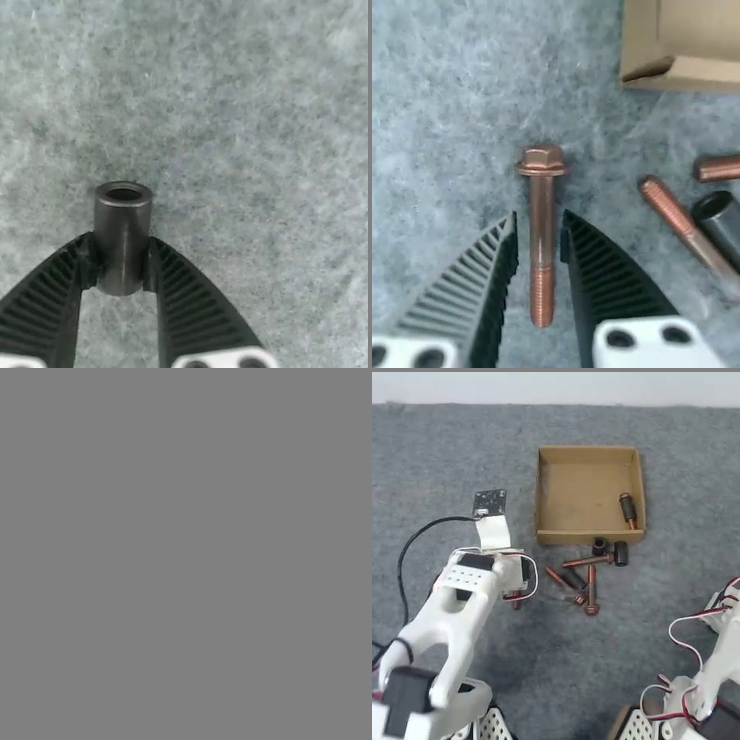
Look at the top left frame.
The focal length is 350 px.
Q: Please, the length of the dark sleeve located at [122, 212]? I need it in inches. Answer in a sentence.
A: Tip to tip, the dark sleeve located at [122, 212] measures about 1.6 in.
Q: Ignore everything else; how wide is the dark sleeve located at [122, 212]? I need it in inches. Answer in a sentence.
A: To grasp the dark sleeve located at [122, 212], the gripper must open about 0.7 in.
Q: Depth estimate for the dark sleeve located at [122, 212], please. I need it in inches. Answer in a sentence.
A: Relative to the camera, the dark sleeve located at [122, 212] sits at a depth of 4.4 in.
